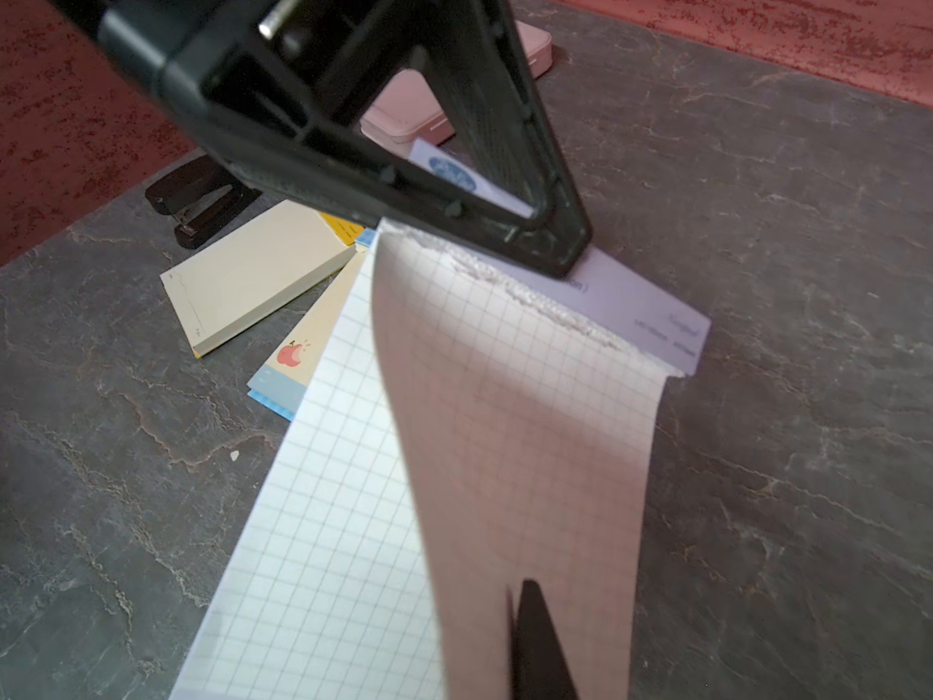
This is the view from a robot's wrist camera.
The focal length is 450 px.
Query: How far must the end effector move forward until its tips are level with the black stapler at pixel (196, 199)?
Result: Roughly 12.9in ahead of the tips.
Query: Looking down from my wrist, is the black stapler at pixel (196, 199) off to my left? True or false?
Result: True
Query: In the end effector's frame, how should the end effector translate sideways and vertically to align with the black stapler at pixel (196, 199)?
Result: It's 10.4in to the left and 1.2in up.
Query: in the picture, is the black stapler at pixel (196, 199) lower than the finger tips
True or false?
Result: False.
